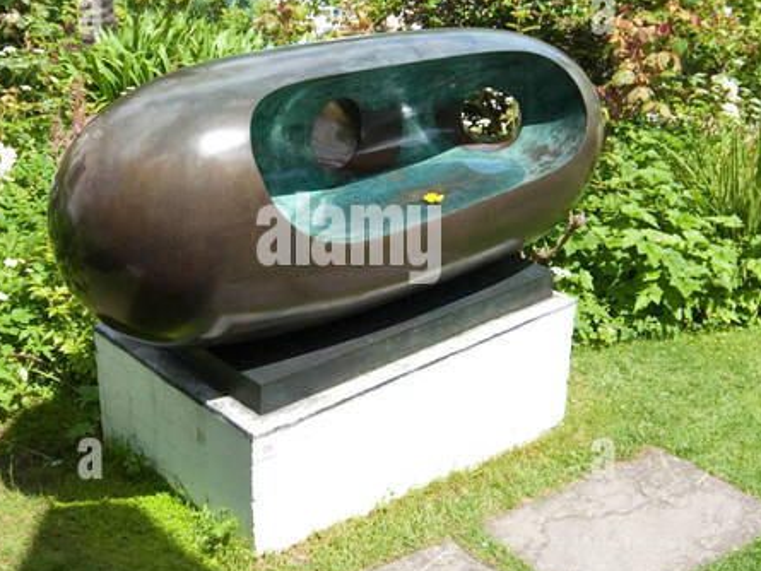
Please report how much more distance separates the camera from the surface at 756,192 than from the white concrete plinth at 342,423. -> 1.45 m
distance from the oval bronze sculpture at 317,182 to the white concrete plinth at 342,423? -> 0.65 m
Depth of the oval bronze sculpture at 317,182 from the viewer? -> 4.03 m
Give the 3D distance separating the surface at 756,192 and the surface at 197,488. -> 2.44 m
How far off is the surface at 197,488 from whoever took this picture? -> 4.04 m
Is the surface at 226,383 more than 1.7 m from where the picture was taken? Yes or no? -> yes
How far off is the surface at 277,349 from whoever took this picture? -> 3.96 m
